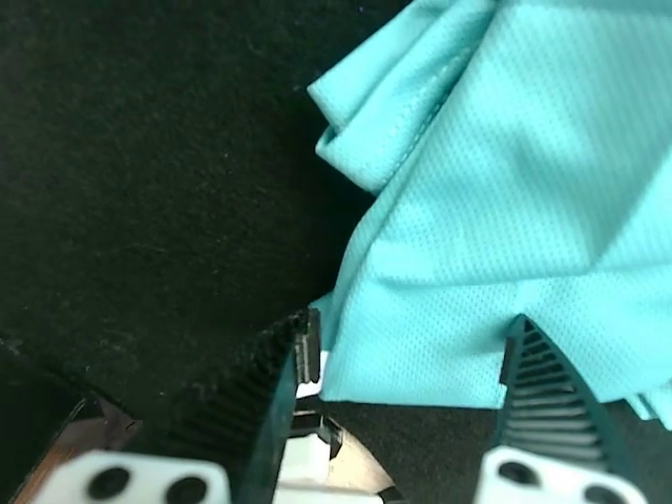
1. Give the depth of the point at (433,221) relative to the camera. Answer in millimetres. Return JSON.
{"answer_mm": 123}
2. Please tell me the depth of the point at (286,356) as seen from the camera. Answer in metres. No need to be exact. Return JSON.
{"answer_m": 0.11}
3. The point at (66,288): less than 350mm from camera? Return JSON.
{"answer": true}
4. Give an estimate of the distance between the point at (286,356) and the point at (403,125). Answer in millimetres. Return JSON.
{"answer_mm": 63}
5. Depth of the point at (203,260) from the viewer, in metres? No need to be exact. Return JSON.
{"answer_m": 0.15}
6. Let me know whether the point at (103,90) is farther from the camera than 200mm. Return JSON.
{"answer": false}
